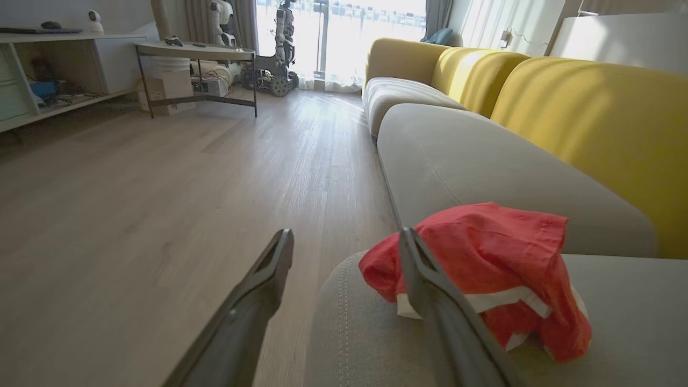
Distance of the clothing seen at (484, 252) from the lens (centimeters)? Estimated at 23.6 centimeters.
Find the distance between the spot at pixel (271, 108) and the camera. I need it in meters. Maybe 2.533 meters.
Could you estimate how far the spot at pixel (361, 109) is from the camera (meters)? Roughly 2.858 meters.
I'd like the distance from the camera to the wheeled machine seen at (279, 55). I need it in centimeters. Somewhere near 293.1 centimeters.
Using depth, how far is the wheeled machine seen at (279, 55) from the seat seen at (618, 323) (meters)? It comes to 3.276 meters.
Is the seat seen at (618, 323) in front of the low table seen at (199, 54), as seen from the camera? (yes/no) Yes
